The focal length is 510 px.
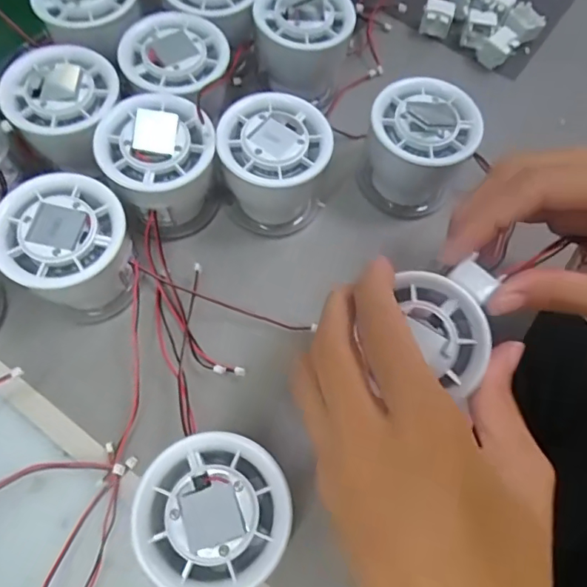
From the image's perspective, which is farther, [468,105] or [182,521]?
[468,105]

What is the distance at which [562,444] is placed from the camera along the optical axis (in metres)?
0.453

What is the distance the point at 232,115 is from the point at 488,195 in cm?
13.3

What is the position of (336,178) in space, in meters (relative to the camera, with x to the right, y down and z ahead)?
(0.026, -0.070, 0.313)

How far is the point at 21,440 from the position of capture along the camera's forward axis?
0.244 meters

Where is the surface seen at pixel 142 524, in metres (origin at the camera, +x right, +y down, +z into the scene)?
(-0.055, 0.084, 0.185)

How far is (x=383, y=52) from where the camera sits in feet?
1.164

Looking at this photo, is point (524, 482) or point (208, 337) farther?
point (208, 337)

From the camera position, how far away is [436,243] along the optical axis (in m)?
0.302

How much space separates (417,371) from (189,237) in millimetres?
166

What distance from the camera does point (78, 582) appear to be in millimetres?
221

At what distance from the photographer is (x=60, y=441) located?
0.244m

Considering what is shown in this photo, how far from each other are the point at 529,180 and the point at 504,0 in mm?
220

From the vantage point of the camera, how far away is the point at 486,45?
34.5cm

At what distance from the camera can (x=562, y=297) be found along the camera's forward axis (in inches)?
8.28

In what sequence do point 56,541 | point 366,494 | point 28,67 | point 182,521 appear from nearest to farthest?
point 366,494 → point 182,521 → point 56,541 → point 28,67

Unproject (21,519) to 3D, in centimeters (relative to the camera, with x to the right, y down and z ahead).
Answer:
(-12.4, 10.3, 23.3)

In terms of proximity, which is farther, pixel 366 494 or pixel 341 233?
pixel 341 233

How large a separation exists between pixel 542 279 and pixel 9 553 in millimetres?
260

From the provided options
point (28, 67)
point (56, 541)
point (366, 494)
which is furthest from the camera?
point (28, 67)

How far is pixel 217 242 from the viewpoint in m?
0.291

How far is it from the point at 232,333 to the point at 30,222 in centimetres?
10.8

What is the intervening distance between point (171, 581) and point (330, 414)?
82mm
